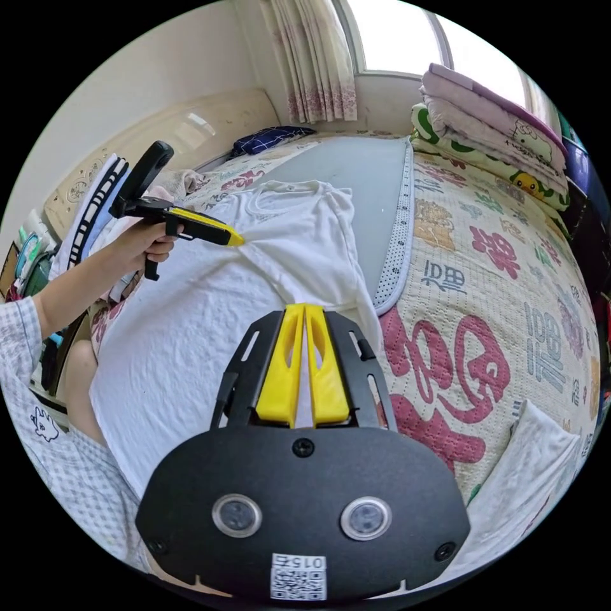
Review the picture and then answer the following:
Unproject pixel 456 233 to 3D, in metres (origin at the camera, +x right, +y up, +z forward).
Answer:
(0.315, 0.159, 0.269)

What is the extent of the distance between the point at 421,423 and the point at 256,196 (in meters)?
0.609

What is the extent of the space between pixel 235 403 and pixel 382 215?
386mm

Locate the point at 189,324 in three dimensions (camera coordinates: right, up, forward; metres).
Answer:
(-0.181, -0.022, 0.255)

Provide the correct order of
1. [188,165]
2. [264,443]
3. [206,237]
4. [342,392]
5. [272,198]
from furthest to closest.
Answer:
[188,165]
[272,198]
[206,237]
[342,392]
[264,443]

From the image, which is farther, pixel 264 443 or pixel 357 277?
pixel 357 277

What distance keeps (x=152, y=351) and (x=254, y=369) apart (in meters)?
0.296

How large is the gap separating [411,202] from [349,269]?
0.940ft

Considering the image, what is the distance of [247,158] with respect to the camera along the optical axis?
0.864 meters

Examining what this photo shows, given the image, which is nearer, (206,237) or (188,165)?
(206,237)

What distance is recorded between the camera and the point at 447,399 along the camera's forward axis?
155 mm

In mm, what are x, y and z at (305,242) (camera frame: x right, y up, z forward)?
(4, 113, 288)

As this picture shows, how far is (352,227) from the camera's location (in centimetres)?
30.3

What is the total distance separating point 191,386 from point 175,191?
95.3cm

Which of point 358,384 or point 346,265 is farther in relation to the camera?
point 346,265

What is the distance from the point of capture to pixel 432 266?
24.5 cm

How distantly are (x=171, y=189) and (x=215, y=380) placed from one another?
1.000 m

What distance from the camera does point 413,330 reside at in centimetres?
20.4

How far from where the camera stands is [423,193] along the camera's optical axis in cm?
35.3

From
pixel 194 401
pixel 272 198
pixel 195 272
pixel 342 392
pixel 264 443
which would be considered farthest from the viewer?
pixel 272 198

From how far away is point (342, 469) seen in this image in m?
0.038

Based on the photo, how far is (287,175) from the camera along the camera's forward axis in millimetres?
506

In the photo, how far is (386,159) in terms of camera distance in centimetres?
49.8
